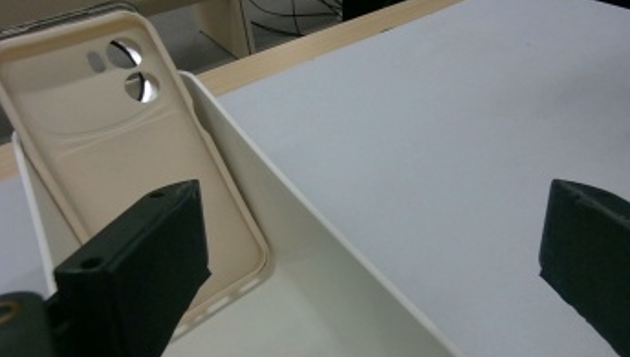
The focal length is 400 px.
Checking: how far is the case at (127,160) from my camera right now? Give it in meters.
0.225 m
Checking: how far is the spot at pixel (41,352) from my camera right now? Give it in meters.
0.053 m
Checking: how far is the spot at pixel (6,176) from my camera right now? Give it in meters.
0.378 m
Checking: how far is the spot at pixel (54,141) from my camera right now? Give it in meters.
0.213 m
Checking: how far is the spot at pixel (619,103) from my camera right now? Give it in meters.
0.355 m
